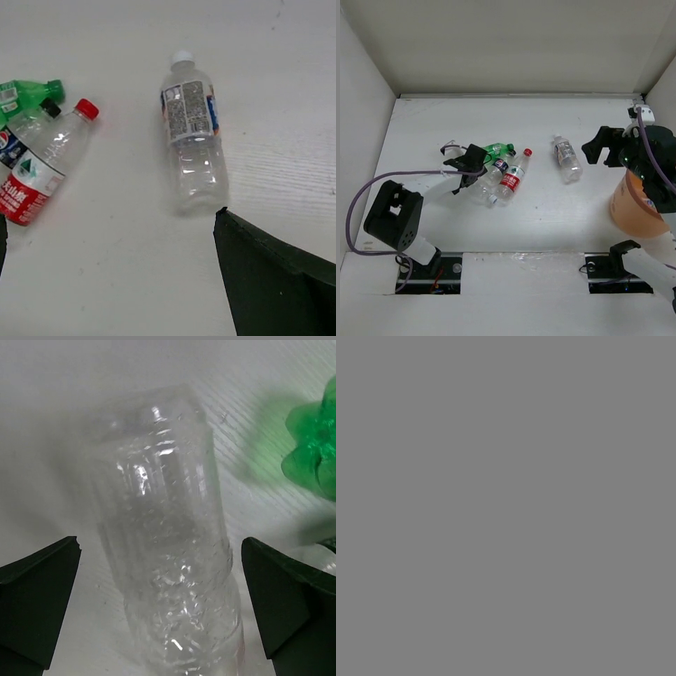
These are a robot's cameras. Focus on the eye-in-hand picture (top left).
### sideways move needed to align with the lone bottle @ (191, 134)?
It comes to 8.5 cm to the right.

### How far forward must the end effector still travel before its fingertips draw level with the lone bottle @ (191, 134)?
21.2 cm or so.

